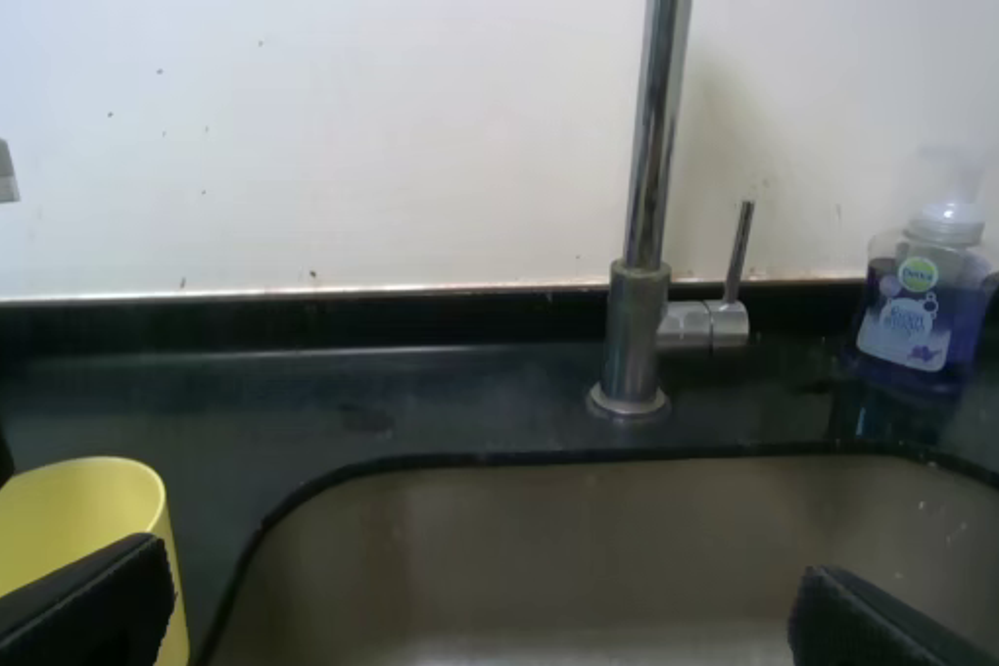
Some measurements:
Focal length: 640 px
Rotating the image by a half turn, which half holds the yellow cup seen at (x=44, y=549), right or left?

Right.

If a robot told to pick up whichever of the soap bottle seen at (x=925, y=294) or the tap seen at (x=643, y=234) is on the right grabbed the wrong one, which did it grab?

The tap.

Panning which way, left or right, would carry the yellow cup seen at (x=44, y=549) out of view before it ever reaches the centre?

Right.

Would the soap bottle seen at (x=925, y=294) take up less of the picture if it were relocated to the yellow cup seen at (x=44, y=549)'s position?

No.

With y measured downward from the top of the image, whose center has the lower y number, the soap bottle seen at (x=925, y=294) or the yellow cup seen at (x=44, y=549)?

The soap bottle.

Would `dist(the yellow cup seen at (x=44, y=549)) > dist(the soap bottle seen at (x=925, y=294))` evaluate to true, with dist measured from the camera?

No.

